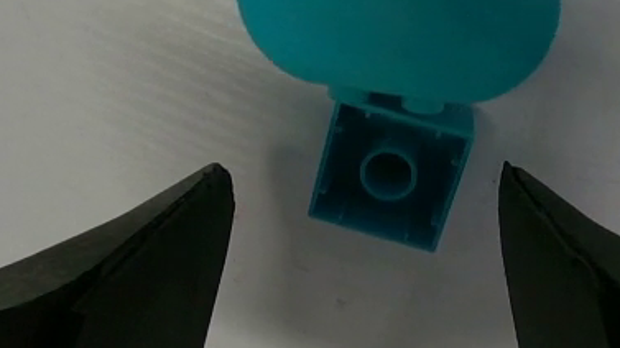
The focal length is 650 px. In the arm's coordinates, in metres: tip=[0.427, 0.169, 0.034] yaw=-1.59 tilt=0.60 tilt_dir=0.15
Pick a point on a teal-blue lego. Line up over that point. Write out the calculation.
Teal-blue lego: pixel (411, 2)
Where the gripper would land: (364, 181)
Offset right in the picture ~ 0.011 m
Offset up in the picture ~ 0.043 m
Picture right, in the arm's axes = (cos(yaw), sin(yaw)) = (cos(-1.59), sin(-1.59)) = (-0.019, -1.000)
Picture up, in the arm's axes = (-sin(yaw), cos(yaw)) = (1.000, -0.019)
Move = offset right * picture right + offset up * picture up = 0.011 * (-0.019, -1.000) + 0.043 * (1.000, -0.019) = (0.043, -0.012) m
Target = tip + move = (0.427, 0.169) + (0.043, -0.012) = (0.470, 0.157) m
Distance to move = sqrt(0.043**2 + (-0.012)**2) = 0.045 m
Lined up before moving (within 0.02 m)? 0.045 >= 0.02, so no
